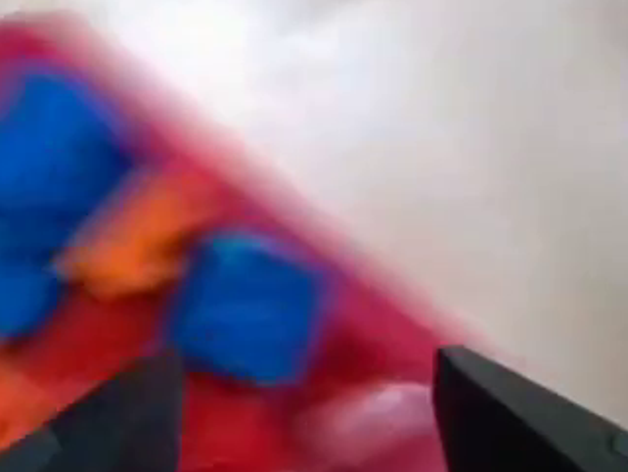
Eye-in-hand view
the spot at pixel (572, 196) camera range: 228 millimeters.
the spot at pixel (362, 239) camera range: 210 millimeters.
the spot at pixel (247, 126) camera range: 199 millimeters.
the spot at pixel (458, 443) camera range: 95 millimeters.
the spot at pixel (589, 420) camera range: 79 millimeters.
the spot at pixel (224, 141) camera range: 197 millimeters.
